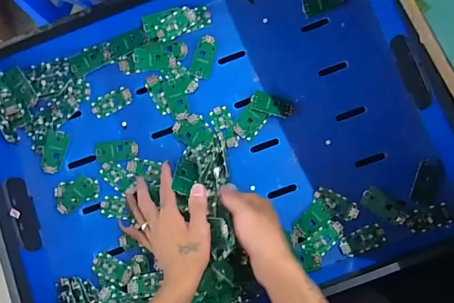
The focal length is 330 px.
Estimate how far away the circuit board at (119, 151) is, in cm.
50.5
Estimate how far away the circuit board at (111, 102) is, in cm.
51.3
